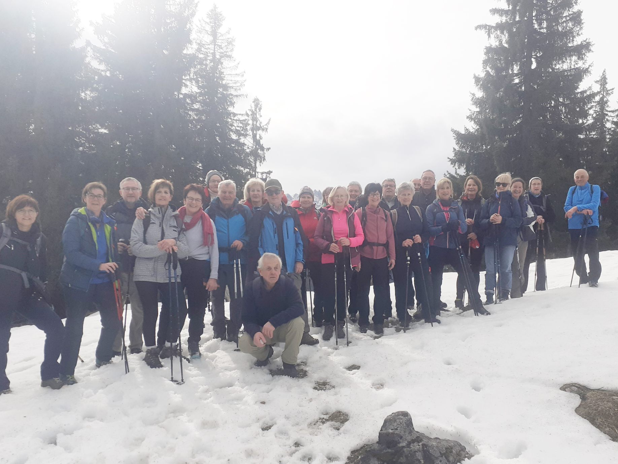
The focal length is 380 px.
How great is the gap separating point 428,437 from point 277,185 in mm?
3959

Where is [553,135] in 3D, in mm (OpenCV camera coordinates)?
(12937, -5086, 19613)

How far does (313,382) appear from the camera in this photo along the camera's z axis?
4648mm

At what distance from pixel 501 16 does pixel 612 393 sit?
900 inches

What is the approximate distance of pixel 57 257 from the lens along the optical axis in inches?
570

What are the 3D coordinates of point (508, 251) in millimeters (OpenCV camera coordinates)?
(3739, 375, 6986)

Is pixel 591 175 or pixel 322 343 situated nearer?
pixel 322 343

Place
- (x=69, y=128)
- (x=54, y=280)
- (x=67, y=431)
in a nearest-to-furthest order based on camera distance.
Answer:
(x=67, y=431) < (x=54, y=280) < (x=69, y=128)

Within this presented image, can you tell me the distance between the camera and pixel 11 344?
7360 mm

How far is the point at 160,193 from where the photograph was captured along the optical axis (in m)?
5.06

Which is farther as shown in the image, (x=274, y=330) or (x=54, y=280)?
(x=54, y=280)

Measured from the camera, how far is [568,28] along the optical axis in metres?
19.4

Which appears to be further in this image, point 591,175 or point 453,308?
point 591,175

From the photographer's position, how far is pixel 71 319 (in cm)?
461

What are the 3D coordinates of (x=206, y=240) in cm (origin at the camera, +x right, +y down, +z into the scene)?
(-140, 12, 524)

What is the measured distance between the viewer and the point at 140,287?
4.94 meters

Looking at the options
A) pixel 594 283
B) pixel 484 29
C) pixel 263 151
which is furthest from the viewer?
pixel 263 151

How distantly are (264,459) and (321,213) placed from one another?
3.78 meters

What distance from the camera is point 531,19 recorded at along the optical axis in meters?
19.8

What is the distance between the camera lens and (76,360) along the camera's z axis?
4.61 meters

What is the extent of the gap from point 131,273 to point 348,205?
347 cm

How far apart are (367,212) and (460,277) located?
9.36ft

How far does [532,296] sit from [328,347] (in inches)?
172
